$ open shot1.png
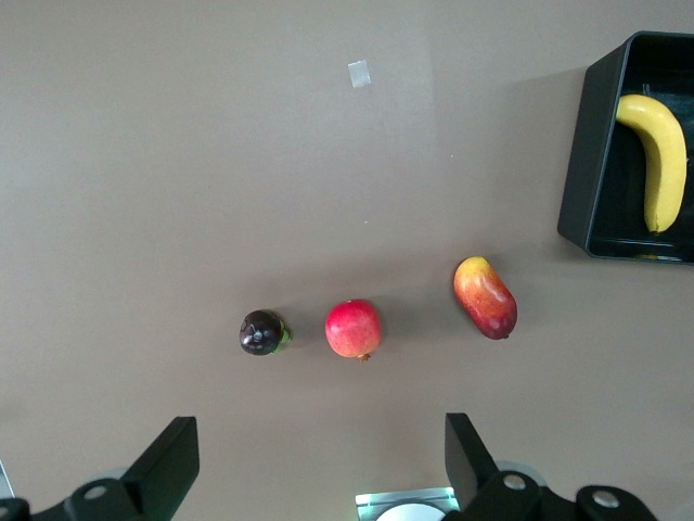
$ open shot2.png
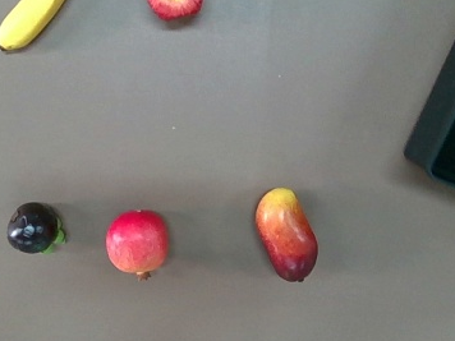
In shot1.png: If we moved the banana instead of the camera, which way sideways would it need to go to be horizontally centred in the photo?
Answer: left
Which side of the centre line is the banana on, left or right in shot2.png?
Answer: left
